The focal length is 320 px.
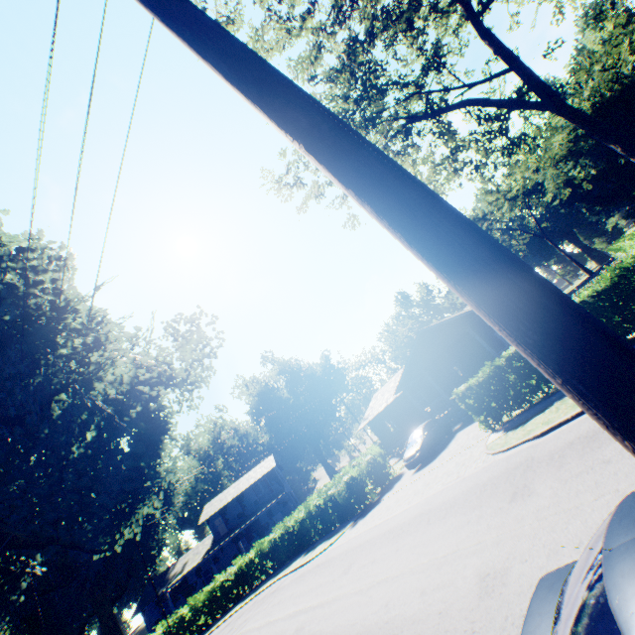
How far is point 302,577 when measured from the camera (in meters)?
16.1

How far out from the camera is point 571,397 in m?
0.93

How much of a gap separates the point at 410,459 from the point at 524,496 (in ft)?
42.0

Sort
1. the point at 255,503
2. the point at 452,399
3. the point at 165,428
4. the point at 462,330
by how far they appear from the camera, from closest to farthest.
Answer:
the point at 165,428 → the point at 462,330 → the point at 452,399 → the point at 255,503

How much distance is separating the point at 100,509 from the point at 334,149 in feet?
64.6

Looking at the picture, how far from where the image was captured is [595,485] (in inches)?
225

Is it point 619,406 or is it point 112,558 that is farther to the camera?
point 112,558

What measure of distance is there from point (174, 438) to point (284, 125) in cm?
2314

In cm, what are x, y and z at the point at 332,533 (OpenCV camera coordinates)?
(98, 1382, 2033)

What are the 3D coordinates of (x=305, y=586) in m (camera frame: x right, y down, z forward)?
(-0.55, 11.98, 14.12)

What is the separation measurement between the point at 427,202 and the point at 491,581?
281 inches

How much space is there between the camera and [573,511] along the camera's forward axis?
5.54 metres

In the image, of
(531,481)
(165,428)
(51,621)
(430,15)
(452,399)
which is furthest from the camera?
(51,621)

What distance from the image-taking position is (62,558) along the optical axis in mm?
43406

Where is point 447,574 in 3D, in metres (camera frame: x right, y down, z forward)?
(2.74, 5.41, 6.67)

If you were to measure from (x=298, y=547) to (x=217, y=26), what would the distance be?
29.3m

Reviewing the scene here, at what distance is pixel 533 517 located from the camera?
6.25 metres

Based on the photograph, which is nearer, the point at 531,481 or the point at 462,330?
the point at 531,481

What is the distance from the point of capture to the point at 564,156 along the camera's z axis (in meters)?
40.2

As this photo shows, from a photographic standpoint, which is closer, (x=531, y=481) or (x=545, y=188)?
(x=531, y=481)

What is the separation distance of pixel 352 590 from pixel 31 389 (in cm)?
1222

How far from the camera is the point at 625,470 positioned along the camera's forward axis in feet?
18.0

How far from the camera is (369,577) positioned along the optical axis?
962 centimetres
